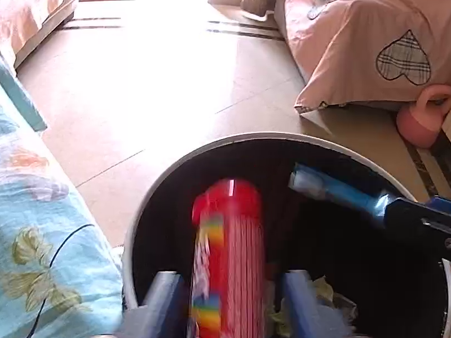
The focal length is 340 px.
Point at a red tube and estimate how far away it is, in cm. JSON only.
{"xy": [226, 301], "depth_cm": 9.7}
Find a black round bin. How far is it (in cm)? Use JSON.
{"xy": [447, 274], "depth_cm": 18.2}
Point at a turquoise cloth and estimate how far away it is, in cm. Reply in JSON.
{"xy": [23, 185], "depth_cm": 21.6}
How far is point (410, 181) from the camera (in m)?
1.00
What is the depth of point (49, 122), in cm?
100.5
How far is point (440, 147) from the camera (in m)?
1.12
